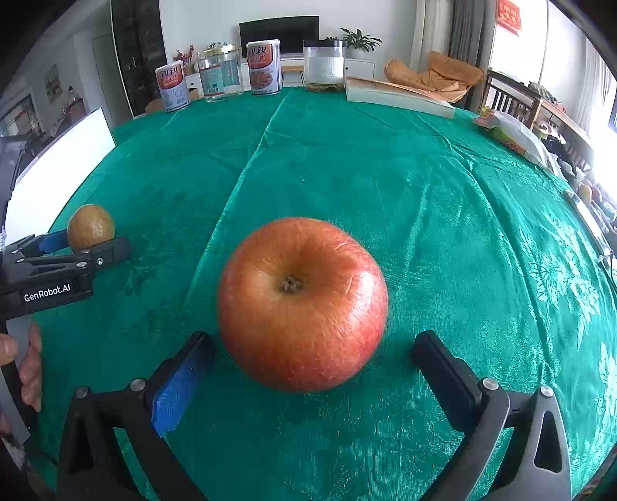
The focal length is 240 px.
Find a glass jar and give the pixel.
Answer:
(221, 77)

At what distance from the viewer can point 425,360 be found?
0.298ft

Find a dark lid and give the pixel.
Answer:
[324, 44]

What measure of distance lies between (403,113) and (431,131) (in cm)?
7.4

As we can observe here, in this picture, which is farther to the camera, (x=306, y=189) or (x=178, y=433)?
(x=306, y=189)

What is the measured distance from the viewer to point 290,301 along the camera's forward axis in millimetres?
66

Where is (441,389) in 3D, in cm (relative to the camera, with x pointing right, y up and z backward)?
(5.1, -4.9, -7.4)

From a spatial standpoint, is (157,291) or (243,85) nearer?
(157,291)

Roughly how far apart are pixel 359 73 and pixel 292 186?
2698 millimetres

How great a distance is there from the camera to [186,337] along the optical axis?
4.37 inches

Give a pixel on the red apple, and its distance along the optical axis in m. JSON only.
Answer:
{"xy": [303, 305], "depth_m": 0.064}

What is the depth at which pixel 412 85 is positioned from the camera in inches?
49.24

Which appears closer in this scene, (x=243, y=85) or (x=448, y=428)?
(x=448, y=428)

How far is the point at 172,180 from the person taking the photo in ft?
0.655

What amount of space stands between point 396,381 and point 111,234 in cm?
22.5

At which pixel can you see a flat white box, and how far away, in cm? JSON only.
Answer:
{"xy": [397, 98], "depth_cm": 32.0}

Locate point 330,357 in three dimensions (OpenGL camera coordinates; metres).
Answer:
(0.005, -0.025, -0.061)

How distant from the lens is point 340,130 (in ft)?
0.821

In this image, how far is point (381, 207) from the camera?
0.167 metres

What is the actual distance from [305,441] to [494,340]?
4.63 inches

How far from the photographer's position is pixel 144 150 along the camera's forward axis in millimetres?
262
